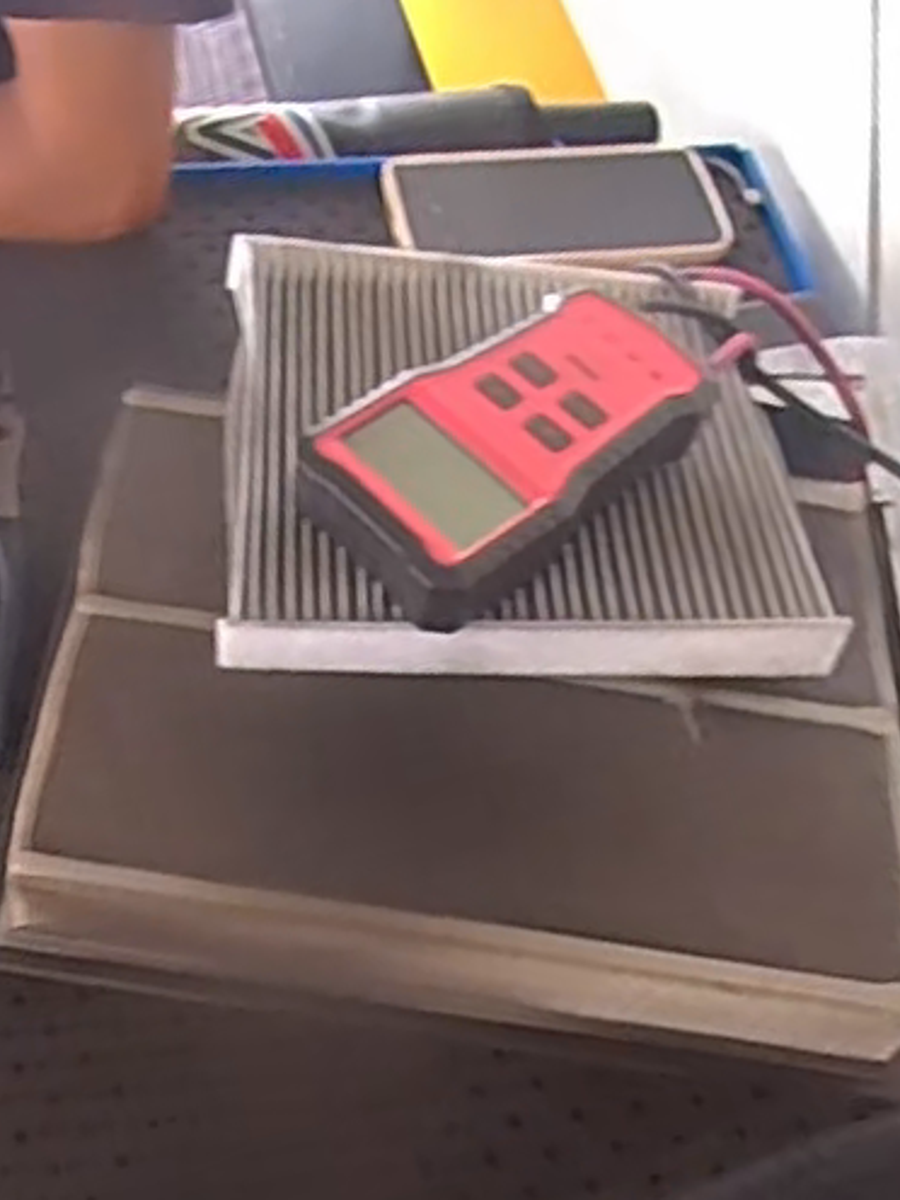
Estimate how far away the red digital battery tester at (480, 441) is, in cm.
49.7
